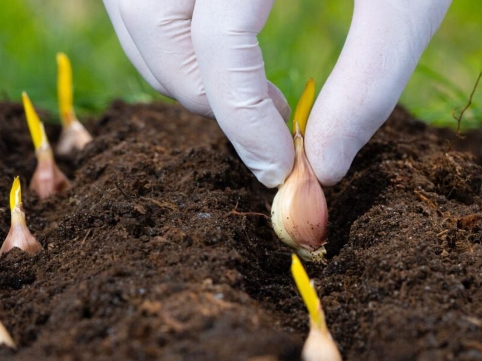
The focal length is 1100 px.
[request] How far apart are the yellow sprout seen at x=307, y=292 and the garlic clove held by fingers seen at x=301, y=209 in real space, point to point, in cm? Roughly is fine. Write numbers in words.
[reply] six centimetres
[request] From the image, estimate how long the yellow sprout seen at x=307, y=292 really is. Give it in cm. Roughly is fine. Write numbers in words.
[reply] two centimetres
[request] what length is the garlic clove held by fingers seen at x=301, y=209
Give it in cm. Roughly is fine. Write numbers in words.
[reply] four centimetres
